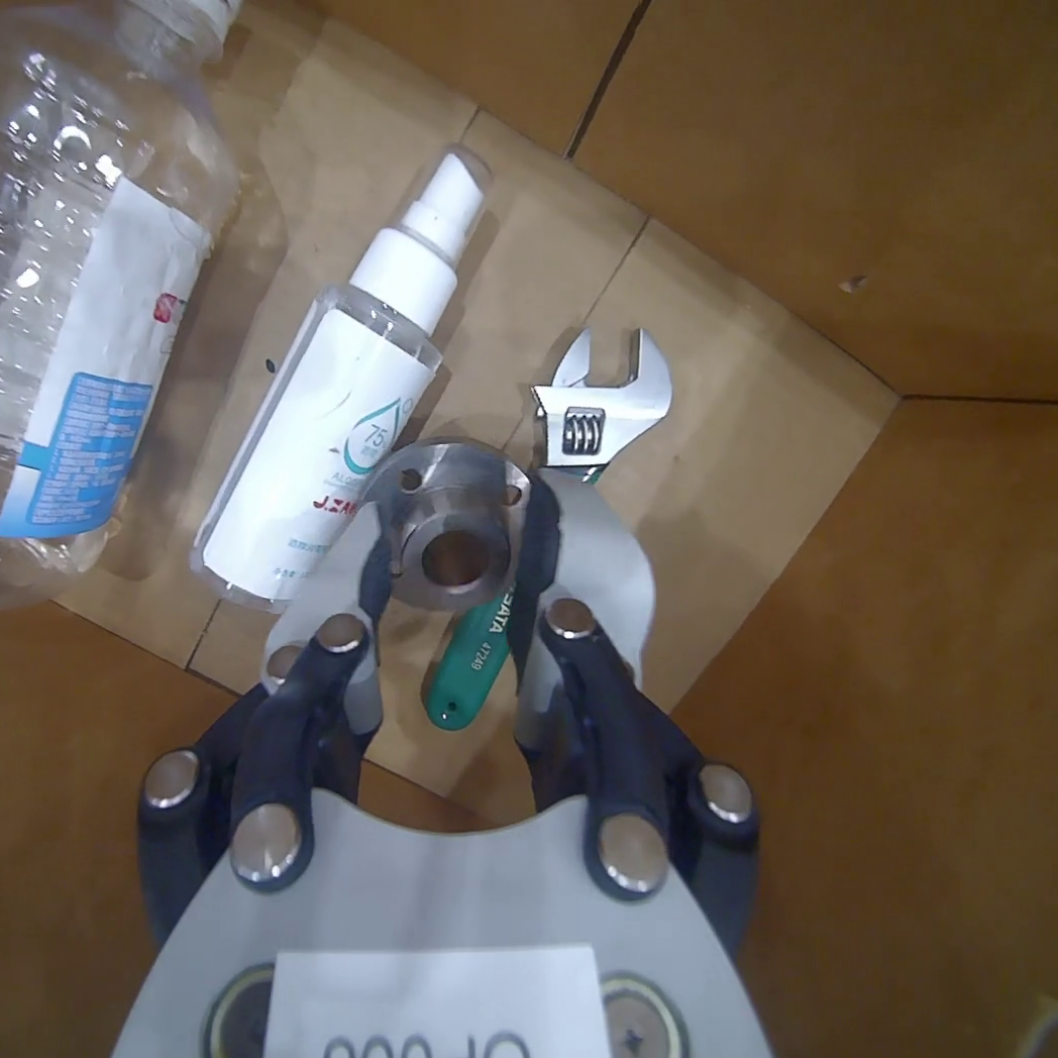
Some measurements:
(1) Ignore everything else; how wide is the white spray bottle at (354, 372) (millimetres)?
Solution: About 36 millimetres across.
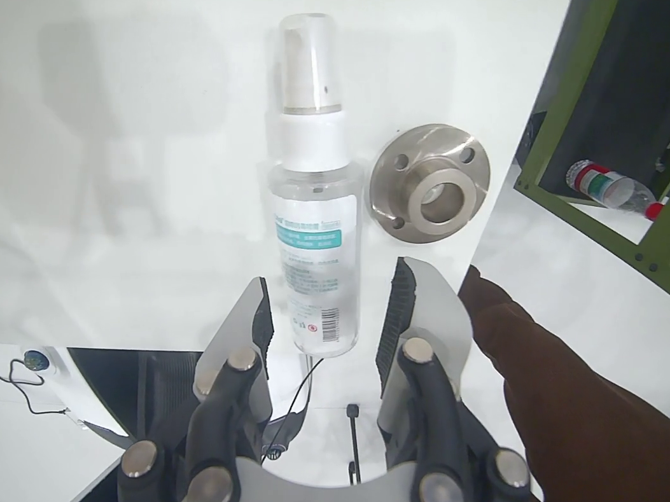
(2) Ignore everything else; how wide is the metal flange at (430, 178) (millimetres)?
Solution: About 56 millimetres across.
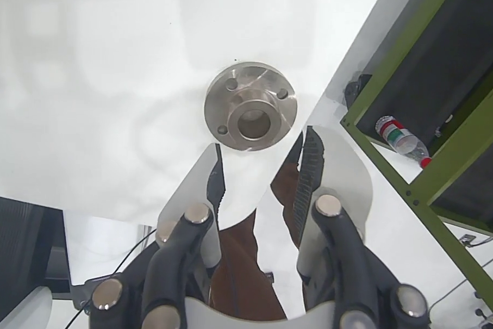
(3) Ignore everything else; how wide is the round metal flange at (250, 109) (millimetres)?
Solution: About 55 millimetres across.
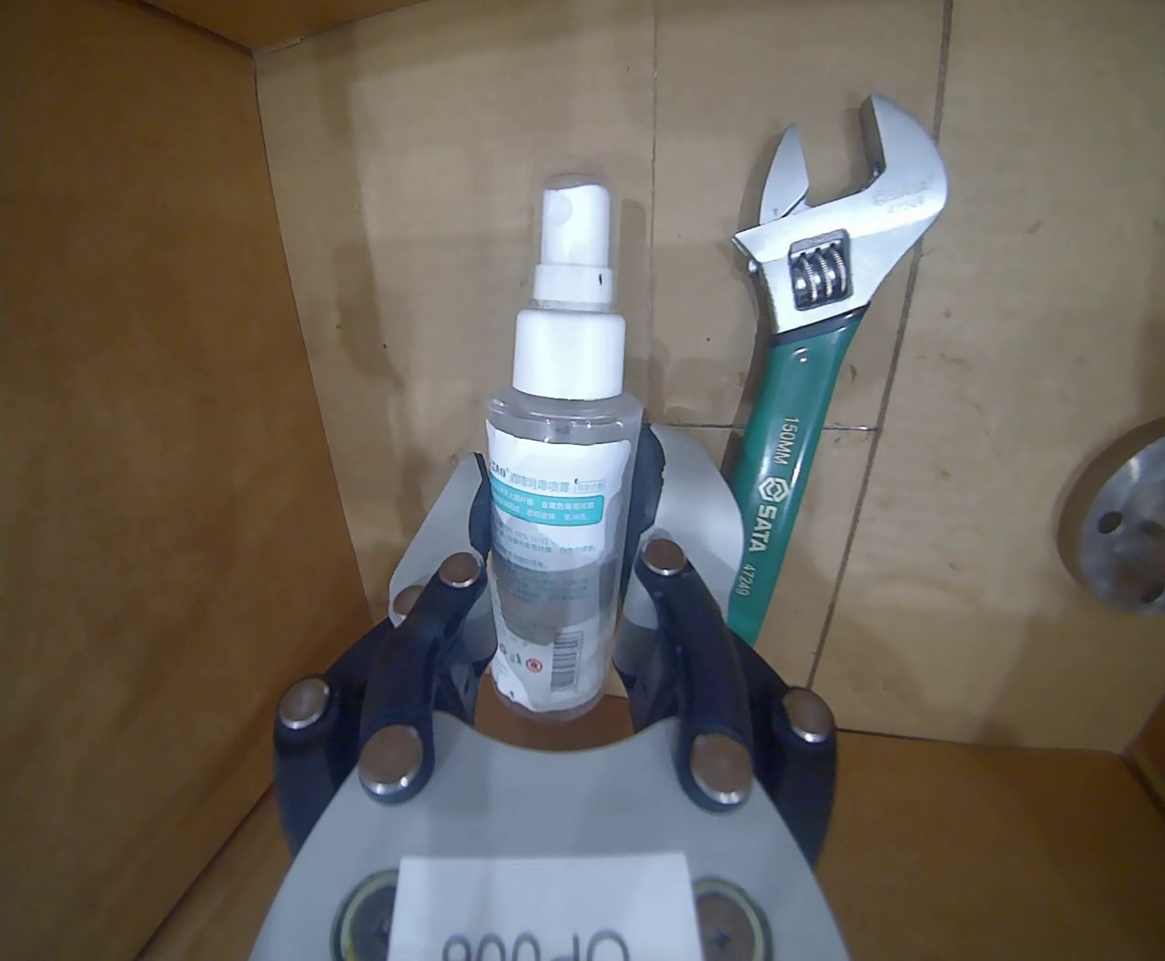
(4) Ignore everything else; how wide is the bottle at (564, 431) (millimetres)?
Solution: About 35 millimetres across.
